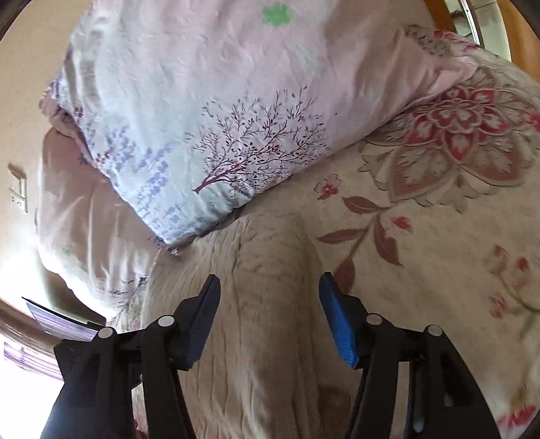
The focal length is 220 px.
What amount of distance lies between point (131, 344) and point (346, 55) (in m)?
0.207

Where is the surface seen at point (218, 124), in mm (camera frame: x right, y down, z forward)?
(-42, -78, 162)

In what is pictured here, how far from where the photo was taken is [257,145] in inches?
6.67

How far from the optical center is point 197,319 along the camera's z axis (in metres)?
0.082

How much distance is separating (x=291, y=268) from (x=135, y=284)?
0.402 m

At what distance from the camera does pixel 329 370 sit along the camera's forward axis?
0.116 metres

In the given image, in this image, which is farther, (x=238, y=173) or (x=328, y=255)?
(x=238, y=173)

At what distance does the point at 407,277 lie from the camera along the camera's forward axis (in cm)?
11.1

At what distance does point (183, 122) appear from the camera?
0.545ft

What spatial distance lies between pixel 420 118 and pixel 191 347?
0.220 meters

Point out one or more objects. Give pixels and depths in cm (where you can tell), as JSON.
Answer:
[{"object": "bedspread", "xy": [447, 205], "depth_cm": 10.9}, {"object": "tree-print pillow", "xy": [206, 110], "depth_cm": 15.6}, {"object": "knit", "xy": [266, 311]}]

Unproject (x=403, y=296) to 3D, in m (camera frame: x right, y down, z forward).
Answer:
(0.081, 0.046, 0.108)

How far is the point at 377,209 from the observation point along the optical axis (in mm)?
145

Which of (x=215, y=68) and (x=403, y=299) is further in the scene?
(x=215, y=68)

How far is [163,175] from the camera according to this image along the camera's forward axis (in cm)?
20.7

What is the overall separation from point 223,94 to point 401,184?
0.151 metres

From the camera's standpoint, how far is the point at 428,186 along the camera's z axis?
12.3 cm

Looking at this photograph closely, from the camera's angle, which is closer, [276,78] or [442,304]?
[442,304]
